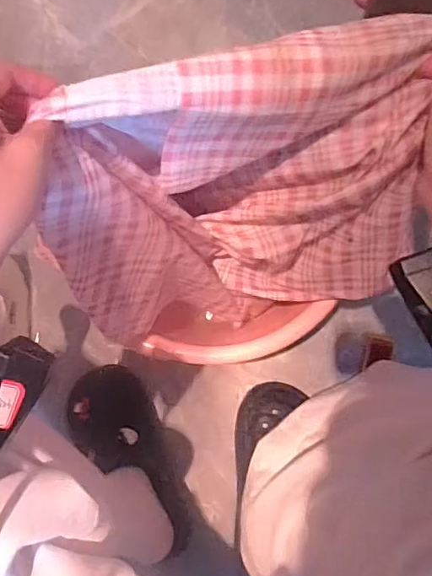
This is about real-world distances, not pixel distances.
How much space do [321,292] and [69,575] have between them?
354mm

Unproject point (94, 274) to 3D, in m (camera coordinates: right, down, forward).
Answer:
(-0.098, -0.011, 0.396)

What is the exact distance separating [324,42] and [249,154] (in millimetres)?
90

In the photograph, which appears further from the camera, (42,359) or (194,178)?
(194,178)

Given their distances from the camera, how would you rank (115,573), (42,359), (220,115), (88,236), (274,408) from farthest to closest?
(274,408), (115,573), (88,236), (220,115), (42,359)

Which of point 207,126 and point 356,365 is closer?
point 207,126

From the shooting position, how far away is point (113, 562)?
402 mm

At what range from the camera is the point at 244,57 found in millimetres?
315

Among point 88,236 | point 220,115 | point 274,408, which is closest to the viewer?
point 220,115

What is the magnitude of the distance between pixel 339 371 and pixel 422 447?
297 mm

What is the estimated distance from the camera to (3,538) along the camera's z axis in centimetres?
31.5

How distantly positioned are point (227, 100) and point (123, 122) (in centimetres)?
8.5

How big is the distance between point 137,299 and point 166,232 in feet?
0.293

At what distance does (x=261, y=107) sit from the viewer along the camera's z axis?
0.331m

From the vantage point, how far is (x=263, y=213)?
1.445 feet

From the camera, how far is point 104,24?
799 mm

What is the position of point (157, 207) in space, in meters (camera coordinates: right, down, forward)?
(-0.049, -0.067, 0.413)

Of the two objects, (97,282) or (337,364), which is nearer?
(97,282)

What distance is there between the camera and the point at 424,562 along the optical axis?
386 millimetres

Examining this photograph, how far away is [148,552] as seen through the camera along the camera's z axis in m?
0.607

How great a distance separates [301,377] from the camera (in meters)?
0.733

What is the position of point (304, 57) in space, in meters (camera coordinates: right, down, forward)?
(0.056, -0.149, 0.329)

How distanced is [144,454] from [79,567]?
0.321 metres
